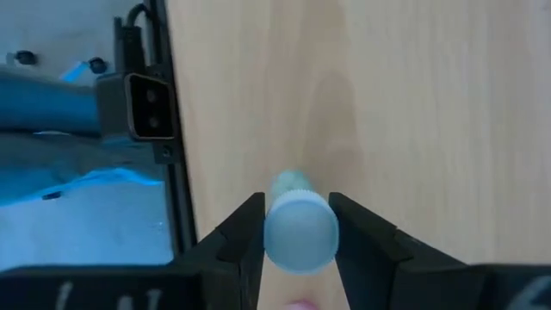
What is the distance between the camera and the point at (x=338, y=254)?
Estimated at 9.3 cm.

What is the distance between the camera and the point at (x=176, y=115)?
Estimated at 20.2 cm.

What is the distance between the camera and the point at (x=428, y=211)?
Estimated at 14.4 cm.

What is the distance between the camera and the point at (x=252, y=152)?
Estimated at 16.5 cm.

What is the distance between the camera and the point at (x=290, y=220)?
Estimated at 8.7 cm.

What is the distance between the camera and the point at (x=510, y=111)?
Estimated at 13.2 cm.

